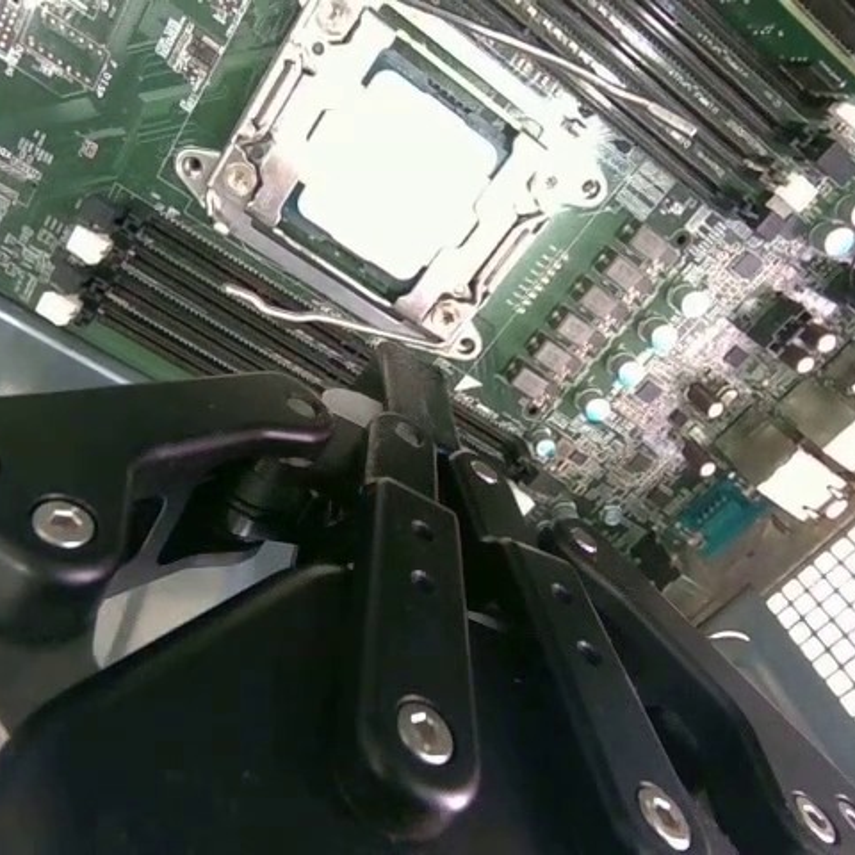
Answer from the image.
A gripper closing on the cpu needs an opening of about 4.9 centimeters.
